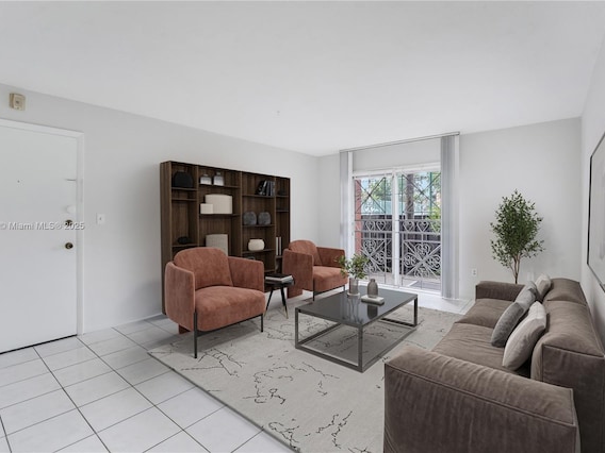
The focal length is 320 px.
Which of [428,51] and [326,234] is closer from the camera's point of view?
[428,51]

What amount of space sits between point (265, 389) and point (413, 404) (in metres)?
1.31

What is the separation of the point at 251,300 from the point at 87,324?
74.6 inches

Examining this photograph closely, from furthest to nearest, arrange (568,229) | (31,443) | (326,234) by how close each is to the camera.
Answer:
(326,234) → (568,229) → (31,443)

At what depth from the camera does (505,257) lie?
14.5 ft

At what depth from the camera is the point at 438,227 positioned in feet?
17.4

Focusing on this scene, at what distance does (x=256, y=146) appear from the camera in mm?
5341

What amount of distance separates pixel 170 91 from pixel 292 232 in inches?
137

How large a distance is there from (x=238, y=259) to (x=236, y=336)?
896 millimetres

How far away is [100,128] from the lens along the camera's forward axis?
11.4ft

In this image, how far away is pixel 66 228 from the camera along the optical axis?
10.7 feet

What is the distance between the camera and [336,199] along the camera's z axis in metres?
6.45

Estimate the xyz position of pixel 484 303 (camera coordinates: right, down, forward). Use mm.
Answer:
(1714, 732, 3083)

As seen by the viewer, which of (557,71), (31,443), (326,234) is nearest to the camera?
(31,443)

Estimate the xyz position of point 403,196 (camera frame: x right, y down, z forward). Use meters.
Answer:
(1.77, -0.54, 5.68)

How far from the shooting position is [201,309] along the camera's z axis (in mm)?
2859

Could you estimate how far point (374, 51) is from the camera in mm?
2425

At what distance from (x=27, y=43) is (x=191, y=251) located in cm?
224

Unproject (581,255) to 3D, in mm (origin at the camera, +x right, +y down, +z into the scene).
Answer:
(3498, 369, 4153)

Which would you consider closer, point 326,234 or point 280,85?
point 280,85

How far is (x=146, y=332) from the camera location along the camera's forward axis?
347 cm

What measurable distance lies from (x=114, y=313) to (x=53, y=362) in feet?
2.99

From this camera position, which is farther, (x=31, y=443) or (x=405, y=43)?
(x=405, y=43)
